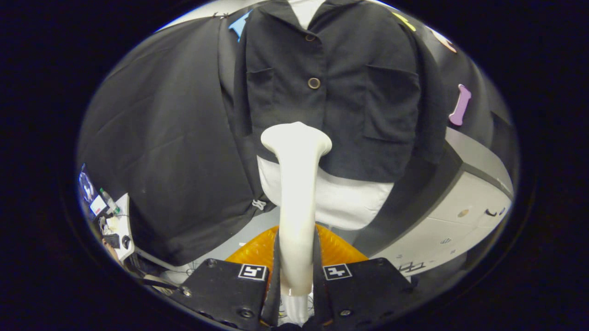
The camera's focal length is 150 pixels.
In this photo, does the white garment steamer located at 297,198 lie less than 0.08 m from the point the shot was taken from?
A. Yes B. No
B. No
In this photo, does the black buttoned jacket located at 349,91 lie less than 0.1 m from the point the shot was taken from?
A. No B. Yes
A. No
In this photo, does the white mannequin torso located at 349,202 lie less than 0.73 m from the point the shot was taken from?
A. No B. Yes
B. Yes
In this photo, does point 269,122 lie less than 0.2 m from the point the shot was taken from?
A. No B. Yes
A. No
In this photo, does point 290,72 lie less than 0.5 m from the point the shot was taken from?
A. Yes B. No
A. Yes
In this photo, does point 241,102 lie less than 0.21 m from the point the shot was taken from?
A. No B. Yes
A. No
